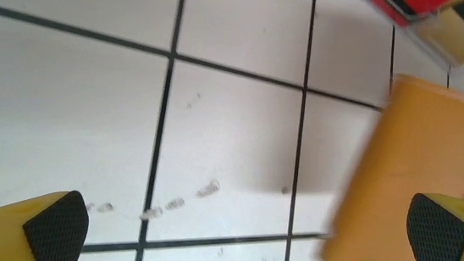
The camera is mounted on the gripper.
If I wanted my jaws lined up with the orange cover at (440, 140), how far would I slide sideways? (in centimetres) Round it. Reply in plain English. Seen from the wrist camera, the orange cover is offset from the fingertips by 9cm to the right.
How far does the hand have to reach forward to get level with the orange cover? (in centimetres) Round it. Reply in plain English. Along where the gripper points, the separation between its tips and the orange cover is 6cm.
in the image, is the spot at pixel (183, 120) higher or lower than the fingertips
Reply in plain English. In the image, the spot at pixel (183, 120) appears higher than the fingertips.
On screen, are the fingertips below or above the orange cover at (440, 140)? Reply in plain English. In the image, the fingertips are below the orange cover at (440, 140).
